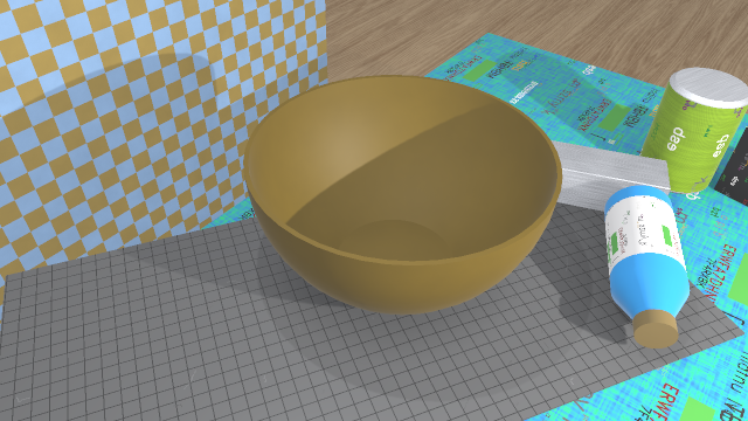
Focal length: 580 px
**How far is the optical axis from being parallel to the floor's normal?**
49 deg

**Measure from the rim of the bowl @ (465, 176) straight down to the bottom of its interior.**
0.118 meters

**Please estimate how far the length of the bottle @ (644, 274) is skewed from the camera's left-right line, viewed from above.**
76 deg

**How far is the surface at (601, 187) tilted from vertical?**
0 deg

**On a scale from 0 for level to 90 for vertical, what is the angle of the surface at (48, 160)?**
90 deg

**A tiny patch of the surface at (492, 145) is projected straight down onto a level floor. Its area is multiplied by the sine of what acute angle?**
18 deg

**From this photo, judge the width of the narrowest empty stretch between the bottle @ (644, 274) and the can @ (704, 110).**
0.077 meters

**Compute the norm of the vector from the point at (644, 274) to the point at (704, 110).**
0.197 meters

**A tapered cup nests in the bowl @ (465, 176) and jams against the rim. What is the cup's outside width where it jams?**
0.231 meters

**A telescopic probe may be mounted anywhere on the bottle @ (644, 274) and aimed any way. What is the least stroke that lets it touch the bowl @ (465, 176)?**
0.077 meters

